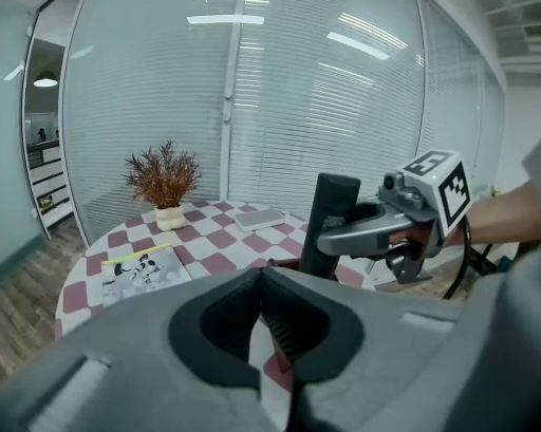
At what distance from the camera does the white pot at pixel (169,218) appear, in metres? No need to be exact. I'd estimate 0.45 m.
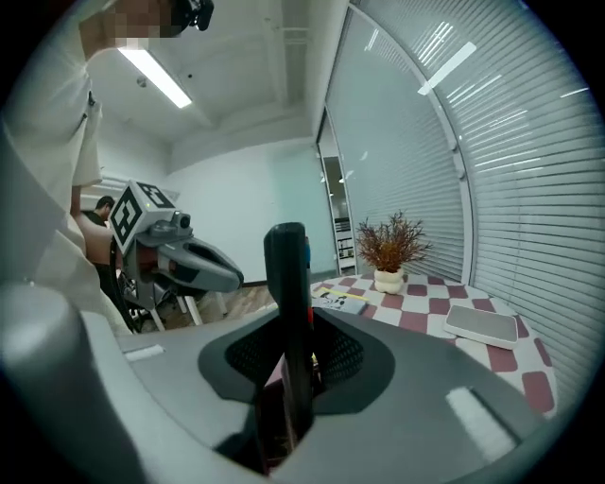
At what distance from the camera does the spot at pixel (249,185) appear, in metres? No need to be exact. I'd estimate 2.26 m.
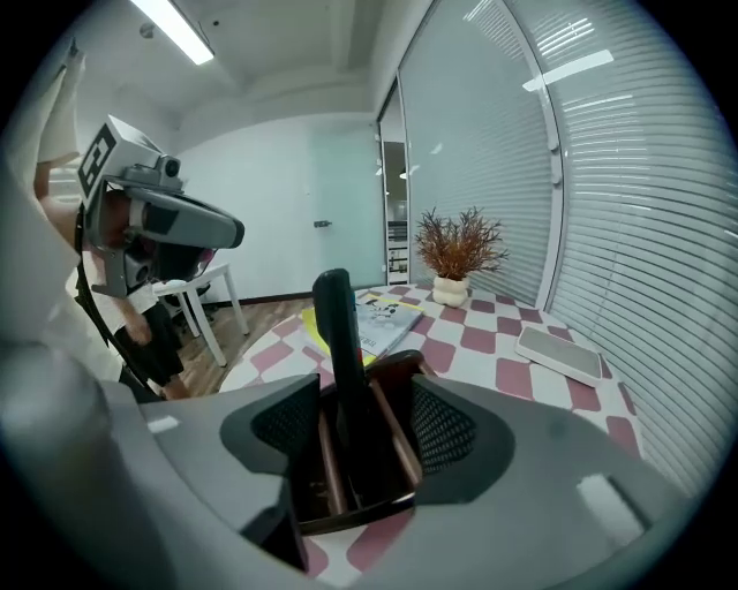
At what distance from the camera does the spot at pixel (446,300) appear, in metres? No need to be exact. I'd estimate 0.47 m.
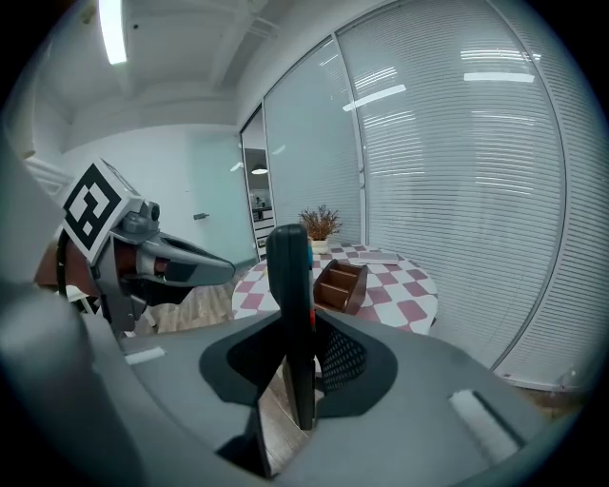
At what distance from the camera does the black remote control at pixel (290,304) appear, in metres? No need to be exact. I'd estimate 0.08 m.
